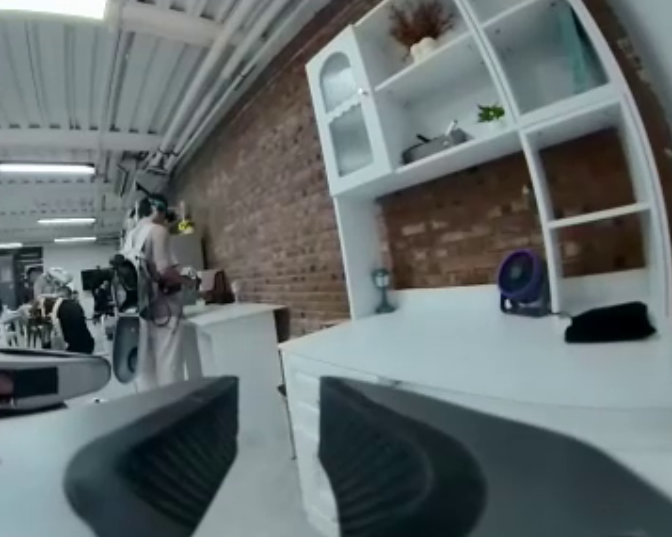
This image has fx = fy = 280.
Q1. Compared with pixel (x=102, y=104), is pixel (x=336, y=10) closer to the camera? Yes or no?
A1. Yes.

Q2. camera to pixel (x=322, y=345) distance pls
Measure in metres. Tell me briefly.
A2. About 0.88 m from the camera.

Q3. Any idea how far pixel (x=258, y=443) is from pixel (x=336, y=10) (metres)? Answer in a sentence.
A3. I get 2.63 m.

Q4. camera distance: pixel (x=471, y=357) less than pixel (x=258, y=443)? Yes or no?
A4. Yes.

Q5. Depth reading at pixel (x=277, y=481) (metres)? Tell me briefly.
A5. Somewhere near 1.22 m.

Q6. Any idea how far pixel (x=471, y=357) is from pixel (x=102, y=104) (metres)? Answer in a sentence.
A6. It comes to 3.40 m.

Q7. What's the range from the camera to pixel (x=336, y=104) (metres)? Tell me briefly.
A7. Approximately 1.05 m.

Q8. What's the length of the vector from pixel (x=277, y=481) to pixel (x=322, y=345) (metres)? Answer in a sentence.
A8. I get 0.89 m.

